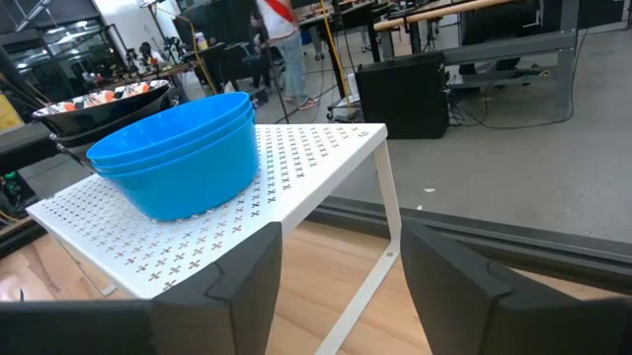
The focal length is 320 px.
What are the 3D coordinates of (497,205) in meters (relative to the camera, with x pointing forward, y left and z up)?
(1.714, -0.988, -0.142)

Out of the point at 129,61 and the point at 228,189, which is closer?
the point at 228,189

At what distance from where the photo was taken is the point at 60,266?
19.77 inches

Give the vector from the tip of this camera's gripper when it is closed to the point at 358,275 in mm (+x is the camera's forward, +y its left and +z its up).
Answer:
(227, -37, -83)

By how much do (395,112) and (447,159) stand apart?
1.984ft

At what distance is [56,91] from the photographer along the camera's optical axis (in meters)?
4.962

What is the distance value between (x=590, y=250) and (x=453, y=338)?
0.280 meters

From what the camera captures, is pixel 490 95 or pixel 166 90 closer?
pixel 166 90

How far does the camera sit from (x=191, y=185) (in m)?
0.209

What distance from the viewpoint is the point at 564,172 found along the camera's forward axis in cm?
179.7

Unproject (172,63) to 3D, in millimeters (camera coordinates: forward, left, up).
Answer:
(4954, 2195, 1801)

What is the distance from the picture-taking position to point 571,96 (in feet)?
8.393

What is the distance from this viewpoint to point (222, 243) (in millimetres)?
189

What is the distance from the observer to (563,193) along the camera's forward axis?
165.6 cm

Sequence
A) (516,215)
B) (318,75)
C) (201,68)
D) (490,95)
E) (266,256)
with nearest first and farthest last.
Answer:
(266,256) < (516,215) < (490,95) < (201,68) < (318,75)

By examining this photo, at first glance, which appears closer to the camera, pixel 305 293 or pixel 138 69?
pixel 305 293

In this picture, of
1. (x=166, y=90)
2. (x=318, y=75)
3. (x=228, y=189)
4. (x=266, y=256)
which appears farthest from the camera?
(x=318, y=75)

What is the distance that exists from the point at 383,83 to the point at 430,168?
76.7cm

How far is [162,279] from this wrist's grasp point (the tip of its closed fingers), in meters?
0.119

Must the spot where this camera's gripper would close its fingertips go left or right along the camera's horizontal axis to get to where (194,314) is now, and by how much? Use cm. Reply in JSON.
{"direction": "left", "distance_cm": 2.7}

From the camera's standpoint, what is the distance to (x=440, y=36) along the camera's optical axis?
3935mm

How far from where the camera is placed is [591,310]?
42 mm

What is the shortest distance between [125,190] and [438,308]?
0.681ft

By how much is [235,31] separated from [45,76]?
309.8 centimetres

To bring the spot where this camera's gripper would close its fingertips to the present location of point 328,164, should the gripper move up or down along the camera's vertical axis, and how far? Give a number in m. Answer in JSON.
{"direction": "up", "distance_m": 0.030}

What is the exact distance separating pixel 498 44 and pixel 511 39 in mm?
82

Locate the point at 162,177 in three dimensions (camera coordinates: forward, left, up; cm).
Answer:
(19.8, 9.4, 0.1)
